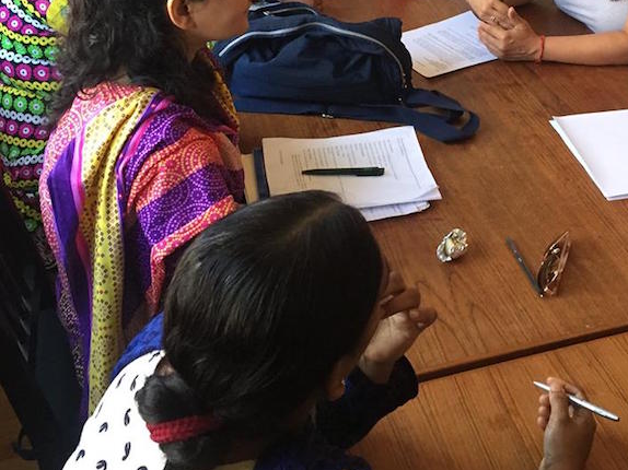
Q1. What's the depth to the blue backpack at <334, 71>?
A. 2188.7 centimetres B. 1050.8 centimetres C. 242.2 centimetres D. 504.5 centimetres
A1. C

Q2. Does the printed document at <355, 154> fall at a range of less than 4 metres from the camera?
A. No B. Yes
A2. B

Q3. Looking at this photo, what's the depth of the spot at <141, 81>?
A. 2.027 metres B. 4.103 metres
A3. A

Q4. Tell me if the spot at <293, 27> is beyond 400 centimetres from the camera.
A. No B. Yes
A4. A

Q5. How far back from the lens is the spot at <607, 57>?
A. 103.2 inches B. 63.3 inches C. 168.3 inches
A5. A

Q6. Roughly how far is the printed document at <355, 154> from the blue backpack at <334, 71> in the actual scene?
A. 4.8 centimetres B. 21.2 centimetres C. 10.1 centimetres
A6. B

